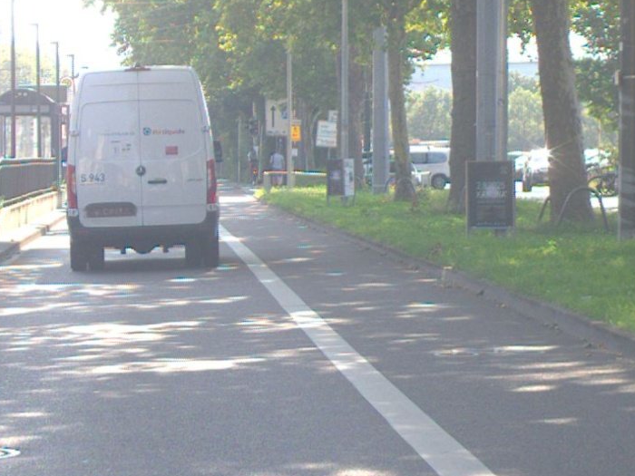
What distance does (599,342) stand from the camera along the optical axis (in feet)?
76.3

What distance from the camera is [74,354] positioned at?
23.7 m

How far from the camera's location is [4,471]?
15163 millimetres

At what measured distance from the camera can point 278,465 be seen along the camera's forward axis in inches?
590

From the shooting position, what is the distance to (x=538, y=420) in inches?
674

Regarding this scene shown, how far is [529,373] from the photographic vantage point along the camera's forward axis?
20.6 meters

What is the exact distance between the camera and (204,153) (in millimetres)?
39499

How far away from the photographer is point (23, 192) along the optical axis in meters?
55.9

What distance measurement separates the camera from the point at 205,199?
39.5 meters

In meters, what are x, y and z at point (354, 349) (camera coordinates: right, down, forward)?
(0.27, 0.82, 23.15)
